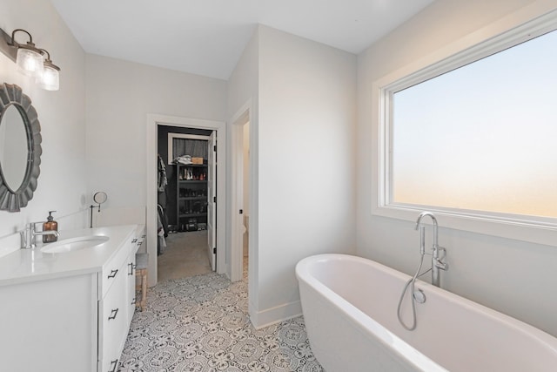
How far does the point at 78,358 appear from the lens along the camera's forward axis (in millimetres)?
1070

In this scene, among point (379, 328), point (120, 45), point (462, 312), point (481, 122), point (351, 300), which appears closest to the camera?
point (379, 328)

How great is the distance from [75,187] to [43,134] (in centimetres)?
69

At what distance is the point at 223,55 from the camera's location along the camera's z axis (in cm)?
246

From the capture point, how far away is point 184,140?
5398 mm

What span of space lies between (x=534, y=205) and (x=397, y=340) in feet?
3.91

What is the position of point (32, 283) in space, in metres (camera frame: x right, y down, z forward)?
(-1.12, 0.44, 1.00)

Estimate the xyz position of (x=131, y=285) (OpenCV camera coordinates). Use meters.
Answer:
(-1.23, 0.83, 1.84)

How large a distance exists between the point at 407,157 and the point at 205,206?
4.77 m

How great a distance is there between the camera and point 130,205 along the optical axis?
2.57 metres

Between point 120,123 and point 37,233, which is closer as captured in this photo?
point 37,233

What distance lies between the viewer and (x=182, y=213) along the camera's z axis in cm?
543

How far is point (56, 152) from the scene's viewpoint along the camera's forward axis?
5.89ft

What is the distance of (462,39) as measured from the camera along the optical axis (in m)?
1.52

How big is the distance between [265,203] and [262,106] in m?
0.85

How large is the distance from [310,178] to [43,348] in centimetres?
199

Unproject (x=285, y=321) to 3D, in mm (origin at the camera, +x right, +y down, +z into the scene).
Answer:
(68, 1245, 2016)

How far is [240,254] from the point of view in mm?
2809

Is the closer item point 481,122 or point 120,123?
point 481,122

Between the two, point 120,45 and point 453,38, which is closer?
point 453,38

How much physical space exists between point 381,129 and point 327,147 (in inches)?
21.1

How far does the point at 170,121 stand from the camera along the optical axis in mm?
2719

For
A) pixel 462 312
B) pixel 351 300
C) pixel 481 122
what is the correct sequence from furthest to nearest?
1. pixel 351 300
2. pixel 481 122
3. pixel 462 312
